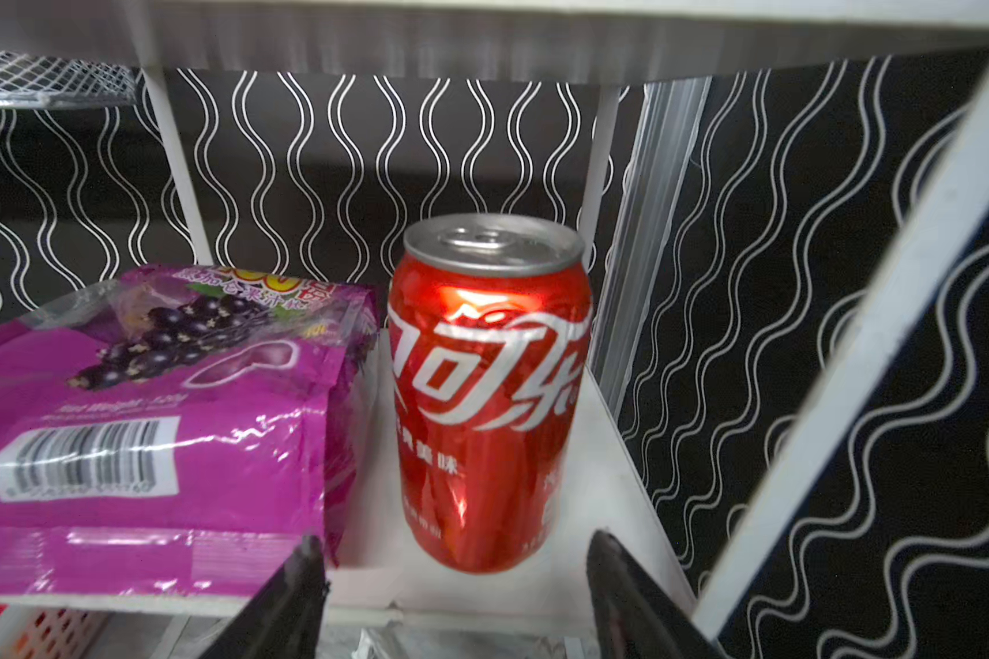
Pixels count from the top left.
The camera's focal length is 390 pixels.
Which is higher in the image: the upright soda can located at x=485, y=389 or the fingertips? the upright soda can located at x=485, y=389
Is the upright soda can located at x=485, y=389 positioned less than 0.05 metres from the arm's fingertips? yes
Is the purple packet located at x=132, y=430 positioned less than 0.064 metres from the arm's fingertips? no
